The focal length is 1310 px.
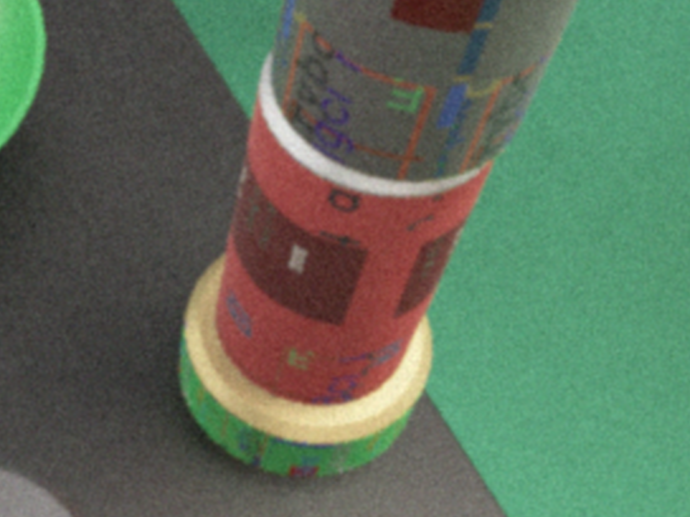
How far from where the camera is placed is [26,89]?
49.3 cm

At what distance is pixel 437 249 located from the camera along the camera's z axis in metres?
0.376

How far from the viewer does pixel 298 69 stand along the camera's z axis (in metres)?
0.325

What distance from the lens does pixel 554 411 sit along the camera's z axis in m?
1.296
